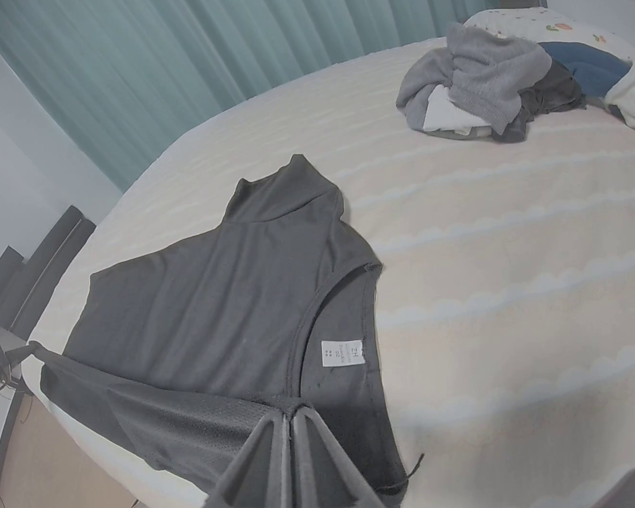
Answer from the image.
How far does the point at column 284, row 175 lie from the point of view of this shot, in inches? Depth: 14.6 in.
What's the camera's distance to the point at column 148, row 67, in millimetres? About 1220 mm.
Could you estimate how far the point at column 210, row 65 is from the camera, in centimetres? The camera is 126.0 cm from the point at column 210, row 65.
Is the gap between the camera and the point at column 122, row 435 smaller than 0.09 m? No
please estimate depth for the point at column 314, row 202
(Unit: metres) 0.309 m from the camera.
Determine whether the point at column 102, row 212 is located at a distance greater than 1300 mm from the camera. Yes
